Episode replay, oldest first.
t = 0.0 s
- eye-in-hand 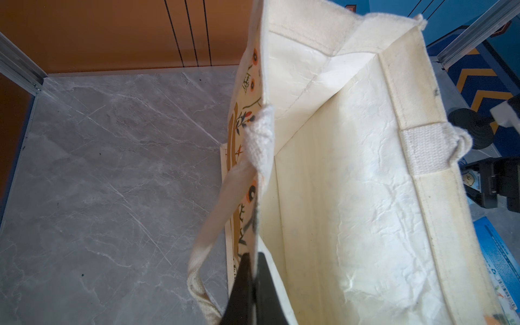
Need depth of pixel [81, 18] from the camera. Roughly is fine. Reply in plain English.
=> Roughly 35 cm from the viewpoint.
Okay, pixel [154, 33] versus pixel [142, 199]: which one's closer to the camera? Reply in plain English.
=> Pixel [142, 199], by the look of it.
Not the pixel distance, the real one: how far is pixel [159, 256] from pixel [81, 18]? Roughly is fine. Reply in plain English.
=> My estimate is 45 cm.
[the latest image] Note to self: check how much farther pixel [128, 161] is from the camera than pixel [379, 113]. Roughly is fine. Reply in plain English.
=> Looks like 21 cm.
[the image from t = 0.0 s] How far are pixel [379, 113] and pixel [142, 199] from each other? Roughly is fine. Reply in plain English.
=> Straight line: 39 cm.
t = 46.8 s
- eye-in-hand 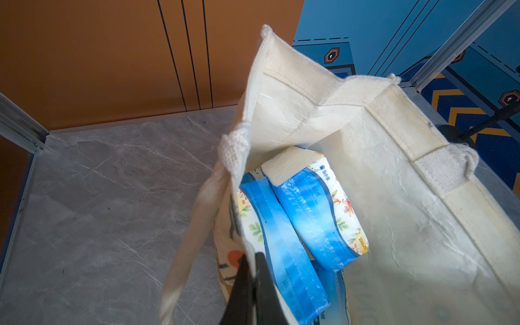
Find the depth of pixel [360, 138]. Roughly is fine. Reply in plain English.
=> I'd say 22 cm.
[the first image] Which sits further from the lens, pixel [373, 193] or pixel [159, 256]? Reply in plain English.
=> Pixel [159, 256] sits farther back.
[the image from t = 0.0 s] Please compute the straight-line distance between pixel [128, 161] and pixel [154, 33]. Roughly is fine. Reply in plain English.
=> That's roughly 27 cm.
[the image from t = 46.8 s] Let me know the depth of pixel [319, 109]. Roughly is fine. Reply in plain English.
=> Pixel [319, 109] sits about 19 cm away.
